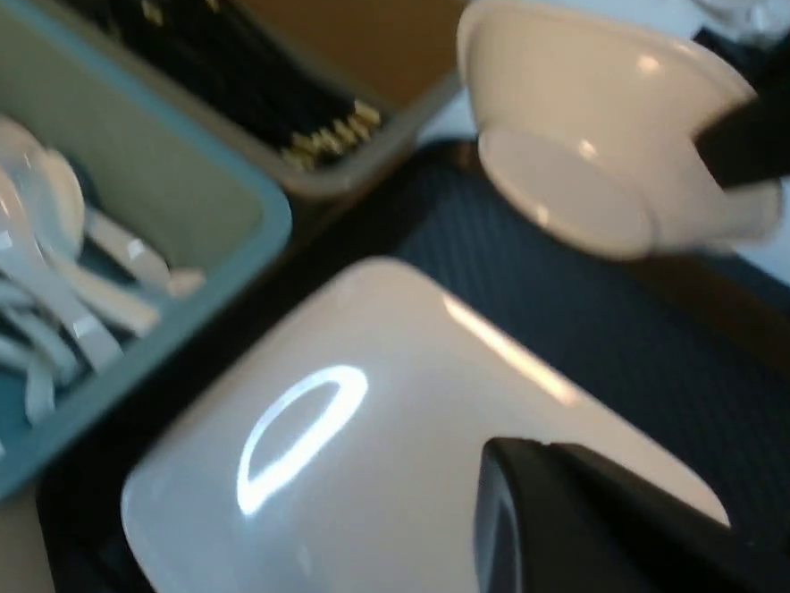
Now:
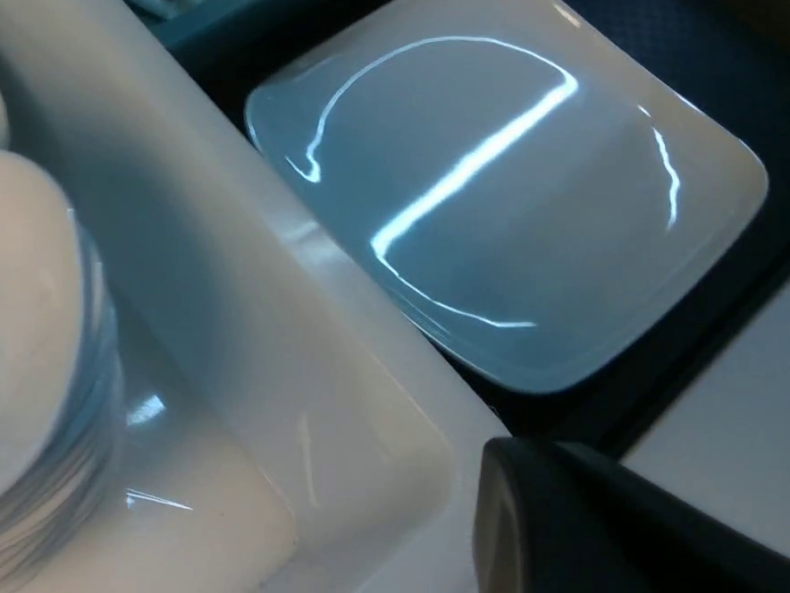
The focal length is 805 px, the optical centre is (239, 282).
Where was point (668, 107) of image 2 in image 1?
[597, 420]
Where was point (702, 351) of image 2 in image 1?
out of view
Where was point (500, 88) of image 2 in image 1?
[412, 417]
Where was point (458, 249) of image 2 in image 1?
out of view
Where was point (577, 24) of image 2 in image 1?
[485, 331]
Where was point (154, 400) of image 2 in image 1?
out of view
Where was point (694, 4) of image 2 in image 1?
[603, 285]
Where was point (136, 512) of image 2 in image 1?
out of view
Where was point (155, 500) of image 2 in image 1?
out of view
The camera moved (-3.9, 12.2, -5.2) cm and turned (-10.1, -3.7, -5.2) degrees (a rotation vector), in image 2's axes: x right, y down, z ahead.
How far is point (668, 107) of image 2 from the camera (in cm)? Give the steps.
In image 1: (597, 420)
Lens distortion: small
With the camera's turn undone = (597, 420) rotated by (10.1, 3.7, 5.2) degrees = (646, 313)
Disparity in y = 313 − 107 = 206 px
Pixels from centre = 313 − 282 = 31 px
Depth = (focal length × move down − pixels from centre × move ahead) ÷ disparity = (805 × 12.2 − 31 × (-5.2)) ÷ 206 = (9821 − (-161.2)) ÷ 206 = 9982.2 ÷ 206 = 48.5 cm
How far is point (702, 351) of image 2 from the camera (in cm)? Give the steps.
In image 1: out of view, so can't triangulate
Depth by eye ≈ 42.0 cm
